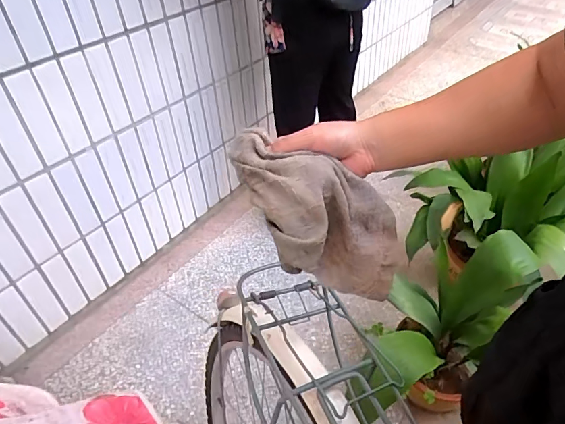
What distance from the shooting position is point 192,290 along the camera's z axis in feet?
5.000

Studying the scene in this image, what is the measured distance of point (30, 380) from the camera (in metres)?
1.285

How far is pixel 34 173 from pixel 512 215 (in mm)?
1272

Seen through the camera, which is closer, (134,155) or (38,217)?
(38,217)

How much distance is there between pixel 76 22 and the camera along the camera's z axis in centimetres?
109.7

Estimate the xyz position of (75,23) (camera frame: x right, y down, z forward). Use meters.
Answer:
(-0.513, -0.470, 1.092)

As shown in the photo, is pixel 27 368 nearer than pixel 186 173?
Yes

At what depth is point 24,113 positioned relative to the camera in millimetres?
1092

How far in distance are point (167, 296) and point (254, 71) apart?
3.062ft

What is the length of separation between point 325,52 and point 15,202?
977 millimetres

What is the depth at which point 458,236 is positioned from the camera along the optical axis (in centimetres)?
113.0

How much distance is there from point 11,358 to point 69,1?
1018 mm

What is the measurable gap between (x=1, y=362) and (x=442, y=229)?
52.09 inches

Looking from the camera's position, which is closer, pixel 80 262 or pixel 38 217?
pixel 38 217

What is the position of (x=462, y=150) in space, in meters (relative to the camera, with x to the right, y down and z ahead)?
(0.179, -0.062, 0.406)

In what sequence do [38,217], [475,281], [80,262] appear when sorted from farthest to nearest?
[80,262], [38,217], [475,281]

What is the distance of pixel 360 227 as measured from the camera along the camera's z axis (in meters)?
0.454

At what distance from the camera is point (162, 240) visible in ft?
5.468

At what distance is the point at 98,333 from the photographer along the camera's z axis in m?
1.438

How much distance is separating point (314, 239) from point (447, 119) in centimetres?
17.7

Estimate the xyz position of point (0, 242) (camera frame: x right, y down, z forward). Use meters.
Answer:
(-0.729, 0.080, 1.155)

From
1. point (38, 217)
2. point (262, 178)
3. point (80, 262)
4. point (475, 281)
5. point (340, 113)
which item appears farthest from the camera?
point (340, 113)

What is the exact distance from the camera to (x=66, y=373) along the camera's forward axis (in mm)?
1315
